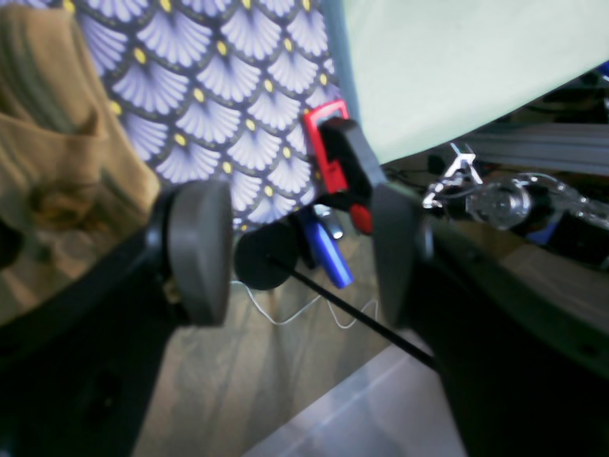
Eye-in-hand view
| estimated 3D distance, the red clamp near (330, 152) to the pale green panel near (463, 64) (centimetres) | 15.1 |
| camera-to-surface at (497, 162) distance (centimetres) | 63.7 |
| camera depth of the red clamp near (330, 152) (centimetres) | 22.0 |
